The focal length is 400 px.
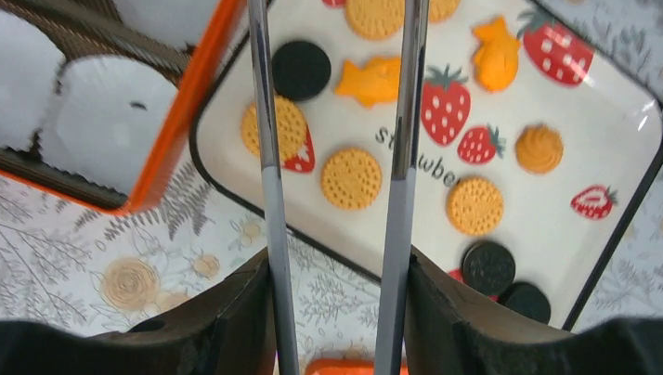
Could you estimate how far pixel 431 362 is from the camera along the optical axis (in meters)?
0.09

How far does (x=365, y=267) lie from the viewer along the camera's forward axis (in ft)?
1.06

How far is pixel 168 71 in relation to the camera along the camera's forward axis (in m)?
0.28

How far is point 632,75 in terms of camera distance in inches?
13.61

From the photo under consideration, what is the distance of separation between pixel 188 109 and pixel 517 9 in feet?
0.92

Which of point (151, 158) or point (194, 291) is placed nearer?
point (151, 158)

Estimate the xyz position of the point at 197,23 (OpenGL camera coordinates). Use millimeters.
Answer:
(-100, 122, -305)

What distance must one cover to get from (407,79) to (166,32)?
0.24 metres

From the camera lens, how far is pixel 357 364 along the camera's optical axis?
12.57 inches

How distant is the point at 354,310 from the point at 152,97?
0.22m

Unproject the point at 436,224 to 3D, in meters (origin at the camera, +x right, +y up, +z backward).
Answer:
(0.088, -0.031, -0.332)

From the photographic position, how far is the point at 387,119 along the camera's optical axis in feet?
1.07

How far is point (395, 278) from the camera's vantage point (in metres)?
0.12

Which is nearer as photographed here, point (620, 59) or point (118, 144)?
point (118, 144)

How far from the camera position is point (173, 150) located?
27.9 cm

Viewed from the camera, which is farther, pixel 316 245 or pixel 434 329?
pixel 316 245

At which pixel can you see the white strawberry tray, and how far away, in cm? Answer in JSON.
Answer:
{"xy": [550, 217], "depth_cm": 34.6}

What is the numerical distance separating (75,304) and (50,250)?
0.04 metres
